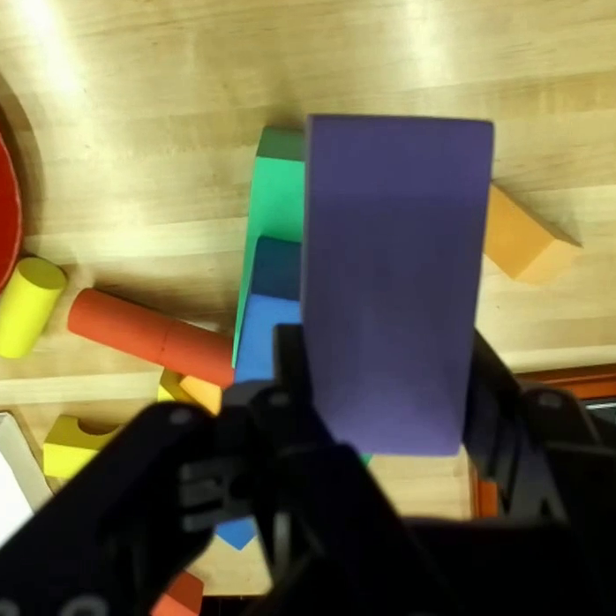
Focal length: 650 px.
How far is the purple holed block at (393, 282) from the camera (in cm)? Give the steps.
Physical size ≈ 7.4 cm
Endpoints: (386, 454), (401, 117)
Size in the image = √((401 - 386)² + (454 - 117)²) = 337 px
Distance = focal length · physical size / size in the image = 650 · 7.4 / 337 = 14.3 cm
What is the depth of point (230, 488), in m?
0.117
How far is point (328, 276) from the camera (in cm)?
13.9
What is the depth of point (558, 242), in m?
0.420
